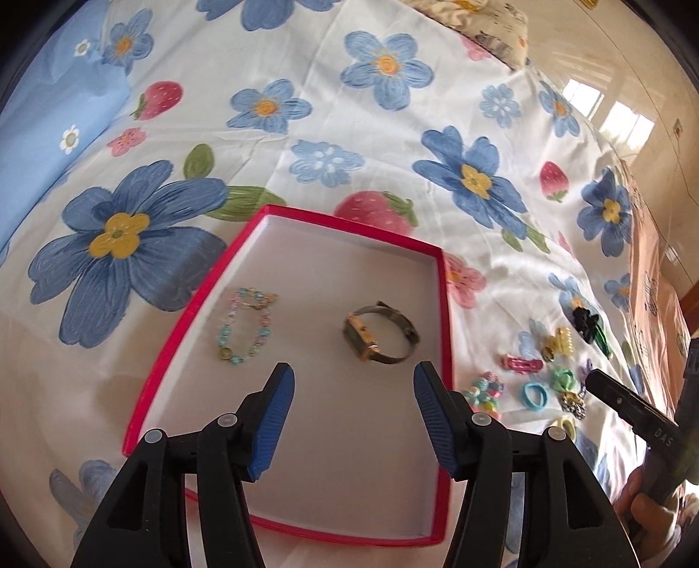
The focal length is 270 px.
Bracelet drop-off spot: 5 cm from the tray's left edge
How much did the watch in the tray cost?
The photo can't show what the watch cost.
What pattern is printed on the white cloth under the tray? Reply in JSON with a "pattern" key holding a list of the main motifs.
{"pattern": ["flowers", "strawberries", "leaves"]}
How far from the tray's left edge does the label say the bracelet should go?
5 cm
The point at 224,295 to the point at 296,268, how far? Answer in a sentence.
The direct distance between the point at 224,295 and the point at 296,268 works out to 0.077 metres.
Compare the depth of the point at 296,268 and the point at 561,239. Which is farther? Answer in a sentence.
Of the point at 296,268 and the point at 561,239, the more remote from the camera is the point at 561,239.
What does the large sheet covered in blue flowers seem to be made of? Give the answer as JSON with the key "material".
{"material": "fabric"}
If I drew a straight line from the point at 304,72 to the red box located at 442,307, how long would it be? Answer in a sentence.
From the point at 304,72 to the red box located at 442,307 it is 0.447 metres.
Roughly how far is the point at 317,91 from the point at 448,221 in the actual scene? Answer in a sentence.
Going straight from the point at 317,91 to the point at 448,221 covers 0.326 metres.
